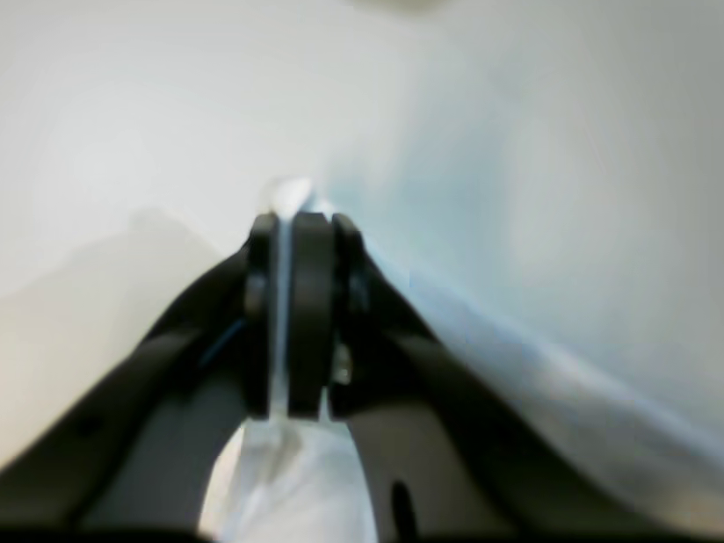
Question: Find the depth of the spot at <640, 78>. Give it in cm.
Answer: about 26.0 cm

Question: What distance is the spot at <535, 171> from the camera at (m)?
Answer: about 0.234 m

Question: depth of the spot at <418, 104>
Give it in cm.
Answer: about 21.5 cm

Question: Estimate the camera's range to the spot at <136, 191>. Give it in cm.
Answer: about 17.0 cm

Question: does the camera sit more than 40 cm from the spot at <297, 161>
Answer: no

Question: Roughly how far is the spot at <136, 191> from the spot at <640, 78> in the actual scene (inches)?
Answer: about 9.9 in

